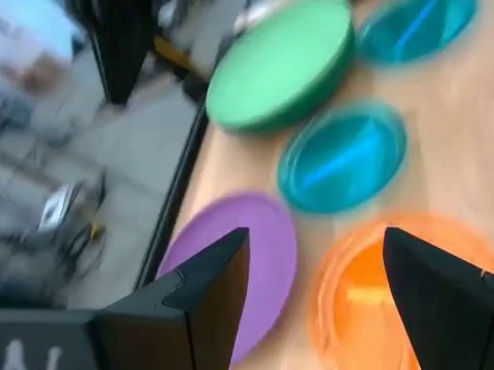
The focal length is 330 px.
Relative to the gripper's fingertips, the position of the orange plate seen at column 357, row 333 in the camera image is lower.
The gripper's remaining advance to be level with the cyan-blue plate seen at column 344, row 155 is 11 inches.
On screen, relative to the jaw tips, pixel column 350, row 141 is higher.
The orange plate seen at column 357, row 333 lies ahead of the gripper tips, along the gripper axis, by 5 inches.
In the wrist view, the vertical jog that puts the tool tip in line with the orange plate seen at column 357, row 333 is 6 inches down.
